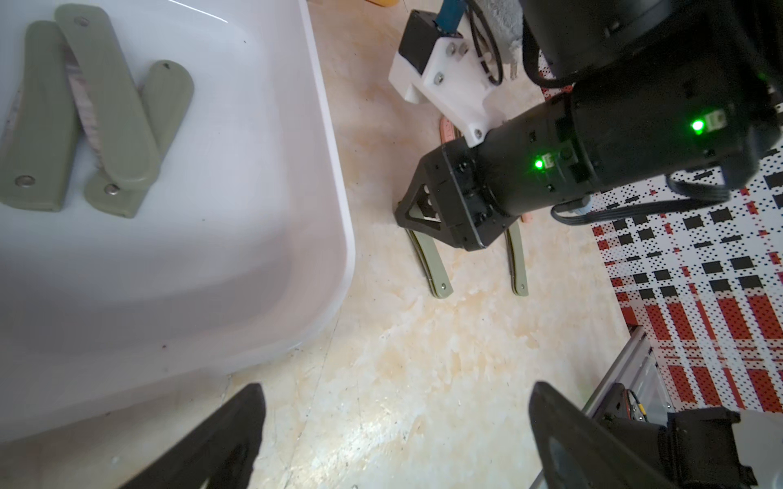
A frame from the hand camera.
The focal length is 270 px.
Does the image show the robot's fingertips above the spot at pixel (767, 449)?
Yes

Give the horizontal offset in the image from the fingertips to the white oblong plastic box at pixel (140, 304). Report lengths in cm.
13.6 cm to the left

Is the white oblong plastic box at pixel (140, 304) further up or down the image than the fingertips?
Up

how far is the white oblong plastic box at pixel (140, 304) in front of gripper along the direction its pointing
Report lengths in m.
Around 0.054 m

